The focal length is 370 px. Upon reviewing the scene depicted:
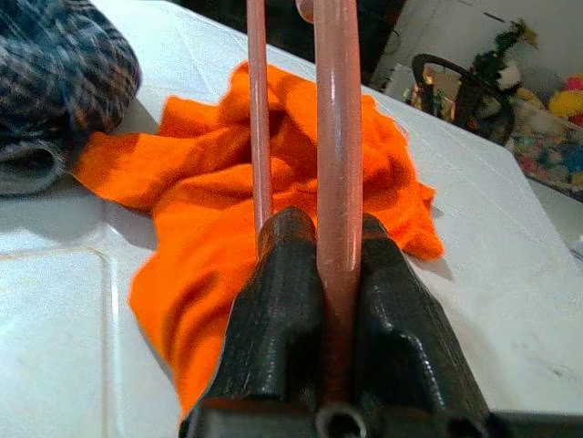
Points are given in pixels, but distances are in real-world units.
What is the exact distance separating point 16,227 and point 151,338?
0.336 ft

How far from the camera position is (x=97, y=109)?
230mm

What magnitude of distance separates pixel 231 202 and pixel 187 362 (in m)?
0.082

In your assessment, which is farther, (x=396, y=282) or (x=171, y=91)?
(x=171, y=91)

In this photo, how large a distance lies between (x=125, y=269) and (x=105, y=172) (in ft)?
0.209

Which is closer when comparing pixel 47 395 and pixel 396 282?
pixel 396 282

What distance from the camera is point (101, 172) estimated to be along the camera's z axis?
21.8 cm

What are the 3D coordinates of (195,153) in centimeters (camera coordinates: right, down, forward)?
(-5.3, -3.4, 20.2)

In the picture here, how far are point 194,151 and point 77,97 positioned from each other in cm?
8.2

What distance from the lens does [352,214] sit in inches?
2.59

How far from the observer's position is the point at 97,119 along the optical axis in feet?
0.768

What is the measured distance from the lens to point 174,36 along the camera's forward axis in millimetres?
563

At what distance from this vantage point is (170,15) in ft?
2.188

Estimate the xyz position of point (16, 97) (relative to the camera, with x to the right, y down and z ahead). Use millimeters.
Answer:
(-146, -63, 196)

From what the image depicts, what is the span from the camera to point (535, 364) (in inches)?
9.86

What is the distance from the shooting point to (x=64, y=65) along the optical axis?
21.0cm

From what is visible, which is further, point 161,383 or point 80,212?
point 80,212
